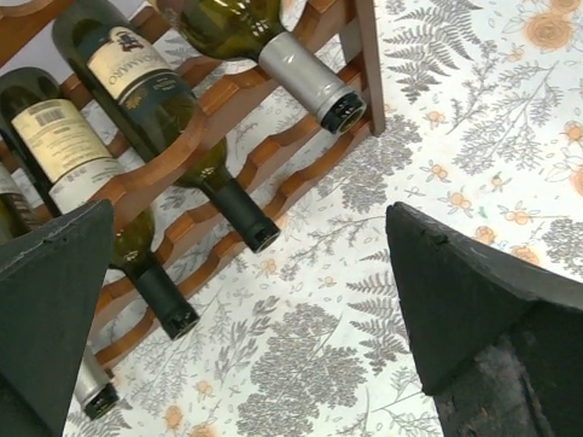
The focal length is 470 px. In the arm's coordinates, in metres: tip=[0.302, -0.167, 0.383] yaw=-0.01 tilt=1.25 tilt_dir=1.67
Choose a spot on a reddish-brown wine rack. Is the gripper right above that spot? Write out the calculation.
Reddish-brown wine rack: at (340, 9)
Where the gripper would land: (358, 296)
Gap right in the picture ≈ 0.024 m (as if seen from straight overhead; perspective puts the point's pixel left of the landing spot)
Gap up in the picture ≈ 0.159 m
Picture right, in the arm's axes = (cos(yaw), sin(yaw)) = (cos(-0.01), sin(-0.01)) = (1.000, -0.010)
Picture up, in the arm's axes = (-sin(yaw), cos(yaw)) = (0.010, 1.000)
Move = gap right × picture right + gap up × picture up = 0.024 × (1.000, -0.010) + 0.159 × (0.010, 1.000) = (0.026, 0.159) m
New position = tip + move = (0.302, -0.167) + (0.026, 0.159) = (0.328, -0.008) m
Length of the move = √(0.026² + 0.159²) = 0.161 m
Lined up (within 0.02 m)? 0.161 ≥ 0.02, so no
